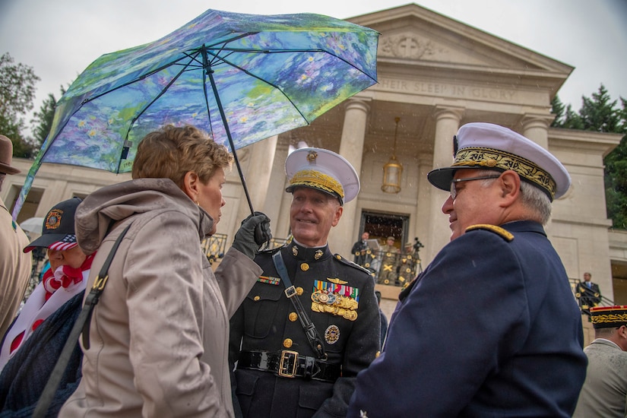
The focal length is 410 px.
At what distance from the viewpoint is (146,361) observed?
4.29 feet

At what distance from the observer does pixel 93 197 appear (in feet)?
5.64

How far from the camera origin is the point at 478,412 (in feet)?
4.22

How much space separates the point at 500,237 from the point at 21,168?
92.7ft

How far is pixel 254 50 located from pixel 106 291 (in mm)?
1801

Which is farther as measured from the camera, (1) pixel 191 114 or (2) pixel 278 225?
(2) pixel 278 225

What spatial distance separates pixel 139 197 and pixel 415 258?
42.4 ft

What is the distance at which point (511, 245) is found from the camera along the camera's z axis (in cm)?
136

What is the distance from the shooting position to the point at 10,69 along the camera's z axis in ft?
89.4

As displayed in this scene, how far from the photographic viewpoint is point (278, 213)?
60.2 feet

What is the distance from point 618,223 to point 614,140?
37.5ft

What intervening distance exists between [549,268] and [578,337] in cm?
31

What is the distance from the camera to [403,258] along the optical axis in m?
13.6

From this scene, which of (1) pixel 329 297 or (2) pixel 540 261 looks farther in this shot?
(1) pixel 329 297

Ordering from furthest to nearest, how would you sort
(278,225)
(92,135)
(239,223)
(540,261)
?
(278,225), (239,223), (92,135), (540,261)

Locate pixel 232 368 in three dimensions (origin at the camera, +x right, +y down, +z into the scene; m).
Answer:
(-0.51, 1.02, 2.63)

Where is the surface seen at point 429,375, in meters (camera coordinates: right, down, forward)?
(0.35, 0.50, 1.25)

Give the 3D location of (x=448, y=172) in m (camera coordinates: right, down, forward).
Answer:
(0.67, -0.18, 2.03)

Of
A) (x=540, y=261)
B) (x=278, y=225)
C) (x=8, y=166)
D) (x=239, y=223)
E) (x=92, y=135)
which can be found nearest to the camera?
(x=540, y=261)

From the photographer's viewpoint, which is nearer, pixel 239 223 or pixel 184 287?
pixel 184 287

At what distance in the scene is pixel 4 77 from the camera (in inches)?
1064

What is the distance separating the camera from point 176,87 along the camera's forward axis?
2793 mm

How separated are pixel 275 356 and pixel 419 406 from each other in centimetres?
142
